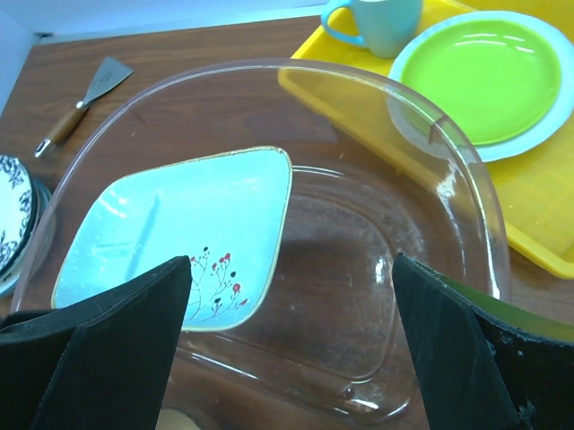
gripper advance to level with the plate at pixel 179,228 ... 94 mm
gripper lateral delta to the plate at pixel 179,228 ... left 91 mm
